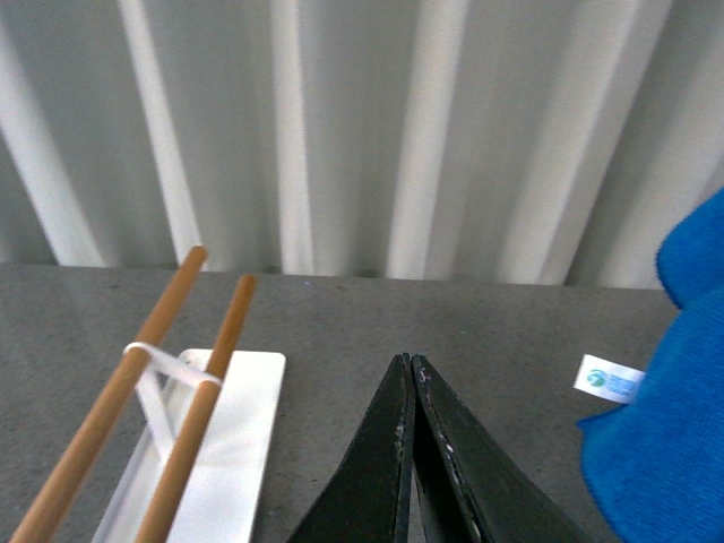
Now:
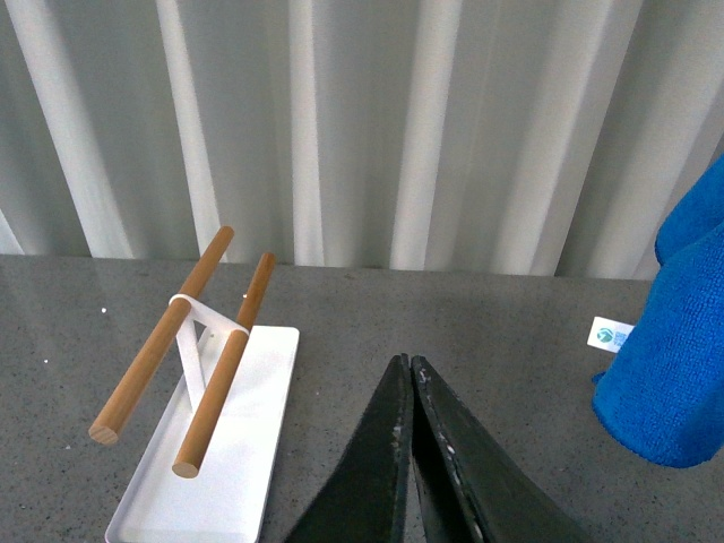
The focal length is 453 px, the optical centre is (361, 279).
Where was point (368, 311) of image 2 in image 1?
[362, 330]
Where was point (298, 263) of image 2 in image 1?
[285, 271]
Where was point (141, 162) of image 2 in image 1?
[108, 161]
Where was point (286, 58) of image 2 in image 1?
[268, 45]
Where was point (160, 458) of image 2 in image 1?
[122, 523]
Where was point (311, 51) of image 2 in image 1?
[296, 38]
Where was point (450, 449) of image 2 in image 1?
on the gripper
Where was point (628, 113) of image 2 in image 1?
[653, 109]
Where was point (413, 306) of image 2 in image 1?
[411, 322]
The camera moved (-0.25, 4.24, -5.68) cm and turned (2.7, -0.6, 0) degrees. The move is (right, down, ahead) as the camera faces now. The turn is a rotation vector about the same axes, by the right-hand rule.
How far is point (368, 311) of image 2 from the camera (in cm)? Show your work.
Match in image 1: (362, 330)
Lens distortion: small
Corrected for the turn = (362, 330) rotated by (-2.7, 0.6, 0) degrees = (367, 352)
Disparity in y = 352 - 311 = 41 px
Pixels from centre = 352 - 279 = 73 px
Depth = (focal length * move down - pixels from centre * move ahead) / disparity = (453 * 4.24 - 73 * (-5.68)) / 41 = (1920.72 - (-414.64)) / 41 = 2335.36 / 41 = 57.0 cm
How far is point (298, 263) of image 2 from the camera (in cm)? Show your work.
Match in image 1: (285, 271)
Lens distortion: small
Corrected for the turn = (285, 271) rotated by (-2.7, 0.6, 0) degrees = (290, 292)
Disparity in y = 292 - 263 = 29 px
Pixels from centre = 292 - 279 = 13 px
Depth = (focal length * move down - pixels from centre * move ahead) / disparity = (453 * 4.24 - 13 * (-5.68)) / 29 = (1920.72 - (-73.84)) / 29 = 1994.56 / 29 = 68.8 cm
